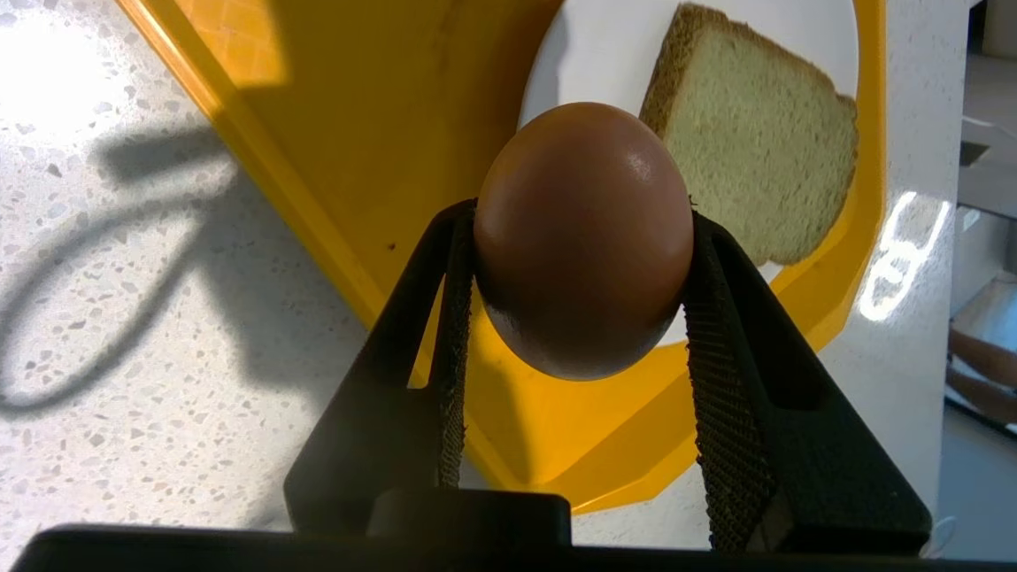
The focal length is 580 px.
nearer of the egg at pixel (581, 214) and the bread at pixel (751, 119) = egg
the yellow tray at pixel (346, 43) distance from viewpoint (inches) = 7.4
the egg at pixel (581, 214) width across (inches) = 1.6
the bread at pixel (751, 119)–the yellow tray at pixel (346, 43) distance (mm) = 174
